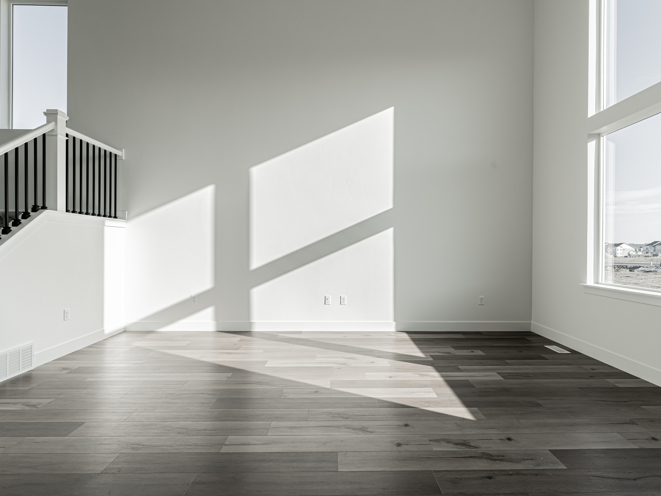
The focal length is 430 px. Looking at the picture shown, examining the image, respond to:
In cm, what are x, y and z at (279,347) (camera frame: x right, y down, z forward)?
(-47, 91, 399)

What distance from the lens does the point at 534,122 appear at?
471 centimetres

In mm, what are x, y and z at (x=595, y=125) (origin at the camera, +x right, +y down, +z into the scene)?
(2255, -1046, 3619)

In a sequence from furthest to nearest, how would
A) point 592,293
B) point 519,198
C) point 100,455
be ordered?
point 519,198 > point 592,293 > point 100,455

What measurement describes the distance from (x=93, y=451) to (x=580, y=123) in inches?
170

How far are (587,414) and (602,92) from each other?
9.00ft

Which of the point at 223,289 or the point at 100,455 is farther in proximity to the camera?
the point at 223,289

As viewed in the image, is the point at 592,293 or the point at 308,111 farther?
the point at 308,111

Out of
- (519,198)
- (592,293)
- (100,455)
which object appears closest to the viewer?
(100,455)

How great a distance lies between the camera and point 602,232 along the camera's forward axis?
3690 millimetres

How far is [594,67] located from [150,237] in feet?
15.2

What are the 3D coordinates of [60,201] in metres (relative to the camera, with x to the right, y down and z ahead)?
(-2.29, -0.40, 3.73)

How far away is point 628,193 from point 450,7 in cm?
280

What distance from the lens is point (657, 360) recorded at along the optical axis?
2843mm

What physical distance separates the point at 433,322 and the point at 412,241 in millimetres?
930

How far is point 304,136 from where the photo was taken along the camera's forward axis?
4775 mm

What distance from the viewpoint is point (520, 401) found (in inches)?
99.5

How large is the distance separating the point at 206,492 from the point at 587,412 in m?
2.03

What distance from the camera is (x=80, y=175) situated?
161 inches

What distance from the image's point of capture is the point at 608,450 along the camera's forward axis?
1918 millimetres

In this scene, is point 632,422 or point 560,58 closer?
point 632,422

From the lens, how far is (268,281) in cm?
478

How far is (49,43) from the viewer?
5.10 m
